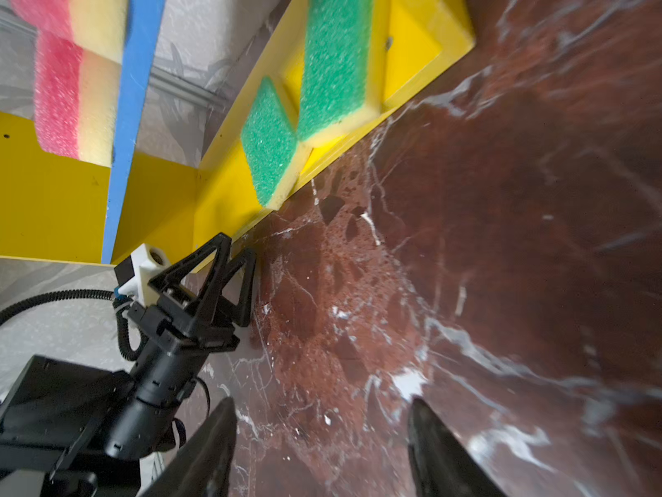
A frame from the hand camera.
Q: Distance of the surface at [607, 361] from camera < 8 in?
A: Yes
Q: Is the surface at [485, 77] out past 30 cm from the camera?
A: No
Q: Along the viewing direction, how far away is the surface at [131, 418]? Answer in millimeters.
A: About 236 mm from the camera.
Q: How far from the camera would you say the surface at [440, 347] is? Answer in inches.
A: The surface at [440, 347] sits about 5.7 in away.
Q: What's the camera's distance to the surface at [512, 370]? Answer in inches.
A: The surface at [512, 370] sits about 4.7 in away.
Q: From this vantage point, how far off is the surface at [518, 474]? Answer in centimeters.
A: Depth: 11.5 cm.
